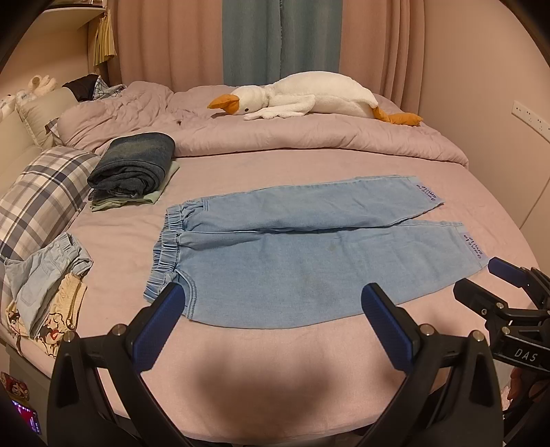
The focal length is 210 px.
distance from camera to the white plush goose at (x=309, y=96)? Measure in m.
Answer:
0.677
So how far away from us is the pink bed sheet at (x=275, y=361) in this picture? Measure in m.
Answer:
0.219
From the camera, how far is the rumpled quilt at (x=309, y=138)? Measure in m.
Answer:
0.603
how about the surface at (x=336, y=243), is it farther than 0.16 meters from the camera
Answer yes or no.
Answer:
Yes
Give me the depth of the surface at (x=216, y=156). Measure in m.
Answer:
0.597
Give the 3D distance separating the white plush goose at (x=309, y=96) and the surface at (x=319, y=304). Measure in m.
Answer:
0.715
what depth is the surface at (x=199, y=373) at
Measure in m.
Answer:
0.201
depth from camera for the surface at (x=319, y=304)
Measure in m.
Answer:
0.275
